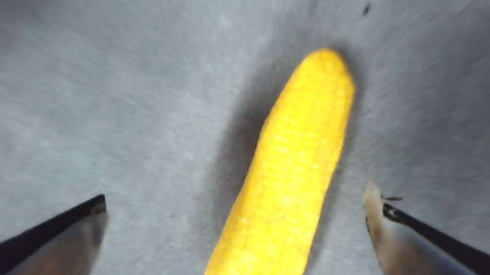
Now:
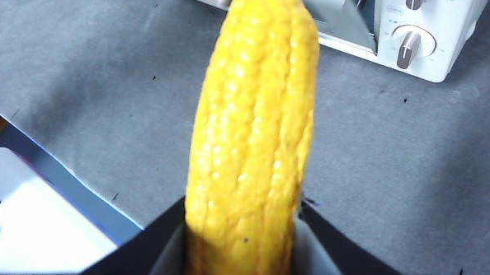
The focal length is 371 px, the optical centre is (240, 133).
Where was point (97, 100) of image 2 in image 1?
out of view
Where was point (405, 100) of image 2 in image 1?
[367, 8]
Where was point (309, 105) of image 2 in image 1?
moved
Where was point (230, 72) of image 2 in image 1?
moved
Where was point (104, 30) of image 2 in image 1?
out of view
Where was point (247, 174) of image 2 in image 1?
moved
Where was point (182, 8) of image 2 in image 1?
out of view
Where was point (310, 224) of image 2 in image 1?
on the gripper
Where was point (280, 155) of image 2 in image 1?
moved
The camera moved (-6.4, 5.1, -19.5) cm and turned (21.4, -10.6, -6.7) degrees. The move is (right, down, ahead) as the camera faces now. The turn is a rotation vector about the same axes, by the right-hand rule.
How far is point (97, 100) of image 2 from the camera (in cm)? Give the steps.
Match in image 1: out of view, so can't triangulate
Estimated depth: about 49.5 cm
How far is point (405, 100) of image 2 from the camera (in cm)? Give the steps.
Match in image 1: (367, 8)
Lens distortion: small
Corrected for the turn = (367, 8) rotated by (-21.4, 10.6, 6.7) degrees = (448, 167)
Disparity in y = 167 - 100 = 67 px
Pixels from centre = 167 - 133 = 34 px
Depth = (focal length * move down - pixels from centre * move ahead) / disparity = (371 * 5.1 - 34 * (-19.5)) / 67 = (1892.1 - (-663)) / 67 = 2555.1 / 67 = 38.1 cm
